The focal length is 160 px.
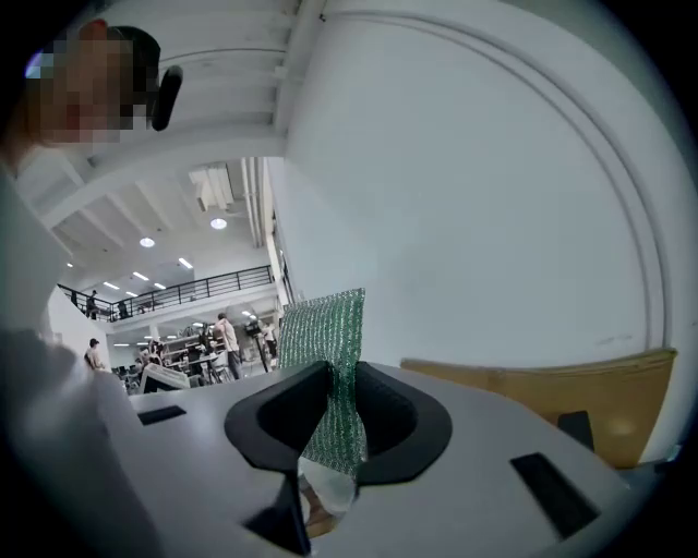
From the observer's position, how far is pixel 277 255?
510.5 cm

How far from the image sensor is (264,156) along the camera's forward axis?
3.748ft

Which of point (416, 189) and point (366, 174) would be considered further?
point (366, 174)

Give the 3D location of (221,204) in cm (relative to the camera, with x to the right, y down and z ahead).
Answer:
(-383.5, -224.0, 399.9)

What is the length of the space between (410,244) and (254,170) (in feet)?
14.603

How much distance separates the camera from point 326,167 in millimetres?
672

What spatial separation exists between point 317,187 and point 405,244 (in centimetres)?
63.2

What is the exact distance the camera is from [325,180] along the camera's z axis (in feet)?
2.324

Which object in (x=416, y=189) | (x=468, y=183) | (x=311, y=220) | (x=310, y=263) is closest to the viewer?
(x=468, y=183)

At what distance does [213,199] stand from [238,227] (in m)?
1.544

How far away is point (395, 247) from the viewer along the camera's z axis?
0.438 m

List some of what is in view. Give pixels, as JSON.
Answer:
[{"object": "green mesh scrubber", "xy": [333, 359]}]

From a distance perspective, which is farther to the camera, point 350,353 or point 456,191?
point 456,191

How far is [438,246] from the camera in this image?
32.6 centimetres

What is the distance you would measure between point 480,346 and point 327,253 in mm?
750

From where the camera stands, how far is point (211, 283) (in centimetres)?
480.4

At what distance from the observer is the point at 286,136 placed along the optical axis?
3.586ft

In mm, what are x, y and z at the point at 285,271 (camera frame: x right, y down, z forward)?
(-1771, -186, 4376)
